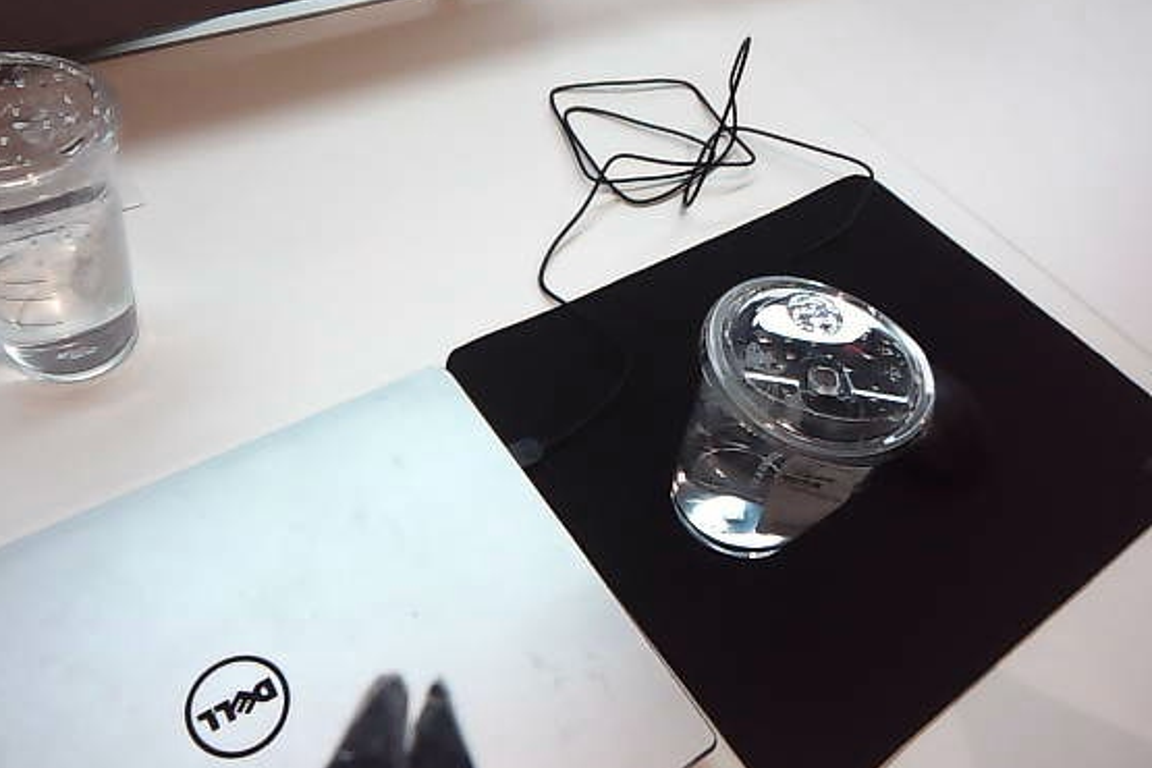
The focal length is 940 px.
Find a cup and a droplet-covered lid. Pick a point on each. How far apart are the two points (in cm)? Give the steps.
Cup: pixel (5, 138), depth: about 39.7 cm
Droplet-covered lid: pixel (816, 368), depth: about 39.2 cm
Difference in the image plane: about 35.2 cm
Depth difference = 39.7 - 39.2 = 0.5 cm
Distance = sqrt(difference in the image plane^2 + depth difference^2) = sqrt(35.2^2 + 0.5^2) = 35.2 cm
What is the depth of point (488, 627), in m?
0.415
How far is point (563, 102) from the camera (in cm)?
70.6
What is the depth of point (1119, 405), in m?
0.566
